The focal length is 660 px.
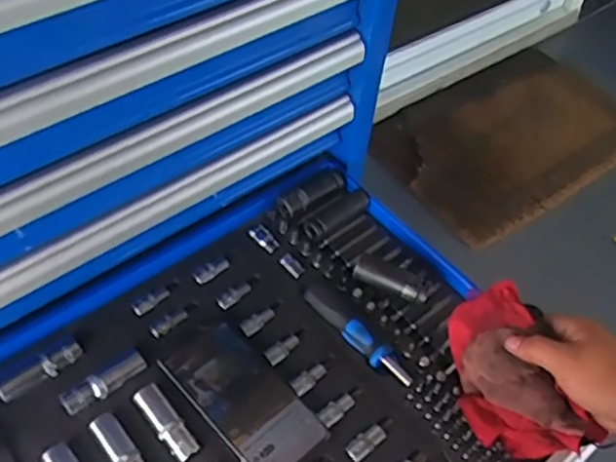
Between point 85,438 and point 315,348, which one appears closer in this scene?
point 85,438

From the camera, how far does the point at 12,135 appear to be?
1.664ft

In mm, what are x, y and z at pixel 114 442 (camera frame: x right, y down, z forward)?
(-167, 183, 568)

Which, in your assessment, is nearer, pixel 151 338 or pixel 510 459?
pixel 510 459

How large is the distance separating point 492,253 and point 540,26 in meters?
0.861

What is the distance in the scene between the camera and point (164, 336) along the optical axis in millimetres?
630

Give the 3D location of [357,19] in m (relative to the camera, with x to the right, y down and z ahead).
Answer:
(0.047, -0.202, 0.629)

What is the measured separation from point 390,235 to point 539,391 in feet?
0.777

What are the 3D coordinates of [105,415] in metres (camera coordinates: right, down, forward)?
(-0.178, 0.162, 0.580)

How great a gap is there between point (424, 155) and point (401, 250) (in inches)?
36.12

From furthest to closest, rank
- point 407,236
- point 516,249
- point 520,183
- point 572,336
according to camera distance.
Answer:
point 520,183 > point 516,249 > point 407,236 > point 572,336

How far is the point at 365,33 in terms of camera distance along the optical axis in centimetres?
64.2

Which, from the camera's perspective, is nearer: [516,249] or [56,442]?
[56,442]

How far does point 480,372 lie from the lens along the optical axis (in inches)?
23.61

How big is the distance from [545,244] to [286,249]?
0.929m

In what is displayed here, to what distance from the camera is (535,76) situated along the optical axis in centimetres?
187.6

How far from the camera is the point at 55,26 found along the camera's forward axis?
0.486 metres

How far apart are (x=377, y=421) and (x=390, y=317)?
0.117 meters

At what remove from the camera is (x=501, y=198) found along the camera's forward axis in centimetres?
153.5

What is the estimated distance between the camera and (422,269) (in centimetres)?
71.6

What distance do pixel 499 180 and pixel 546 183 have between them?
11.4 centimetres

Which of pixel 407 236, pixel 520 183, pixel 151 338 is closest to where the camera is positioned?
pixel 151 338

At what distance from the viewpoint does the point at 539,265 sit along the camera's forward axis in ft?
4.653
